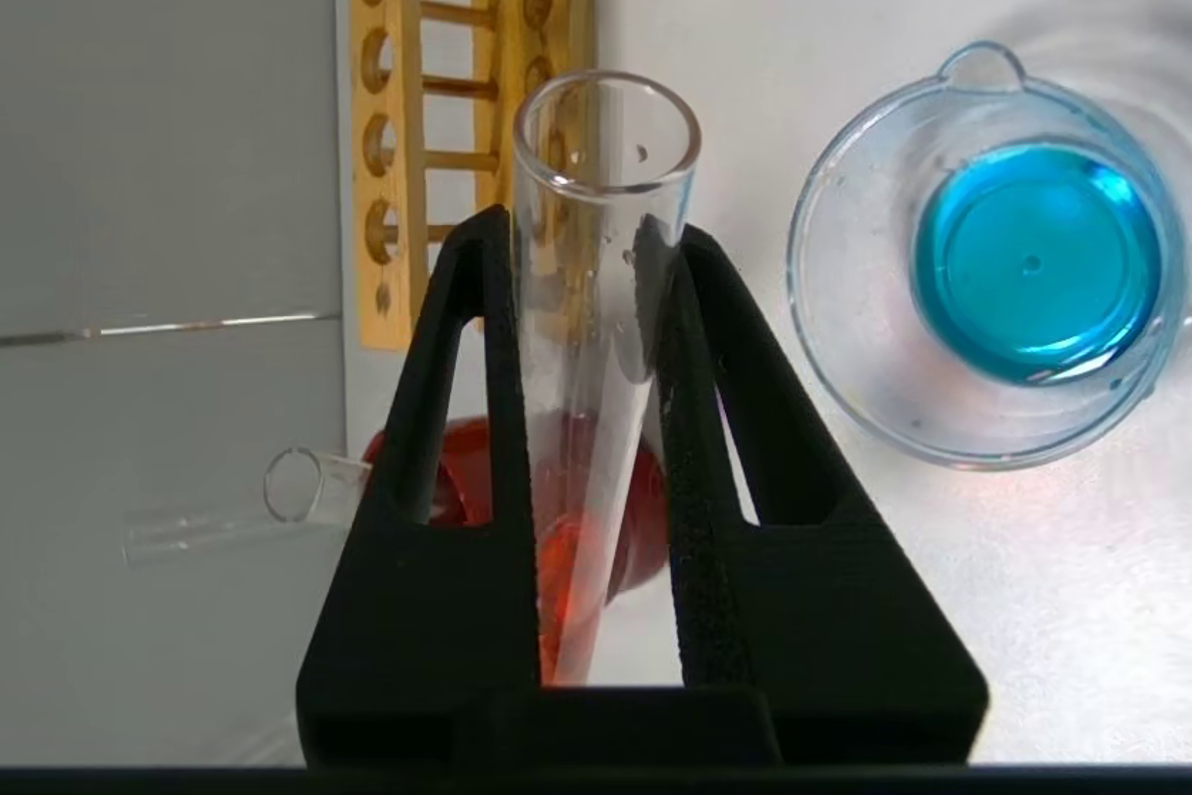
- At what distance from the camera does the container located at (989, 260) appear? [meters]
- 0.237m
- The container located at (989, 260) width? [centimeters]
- 10.0cm
